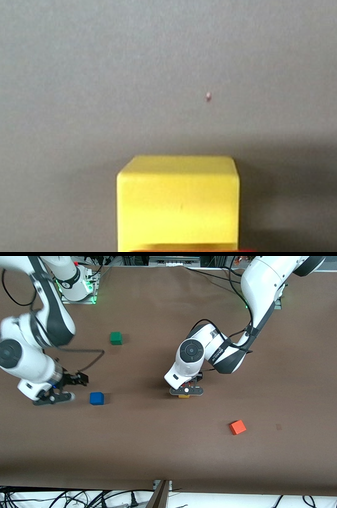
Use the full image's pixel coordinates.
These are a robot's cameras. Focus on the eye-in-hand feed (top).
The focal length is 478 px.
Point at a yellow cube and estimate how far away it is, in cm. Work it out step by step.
Pixel: (177, 207)
Endpoints: (117, 209), (239, 209)
Apparent size = 239 − 117 = 122 px
Physical size ≈ 4.7 cm
Depth = focal length × physical size ÷ apparent size = 478 × 4.7 ÷ 122 = 18.4 cm
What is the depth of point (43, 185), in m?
0.234
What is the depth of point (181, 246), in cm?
18.8
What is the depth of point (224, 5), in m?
0.217
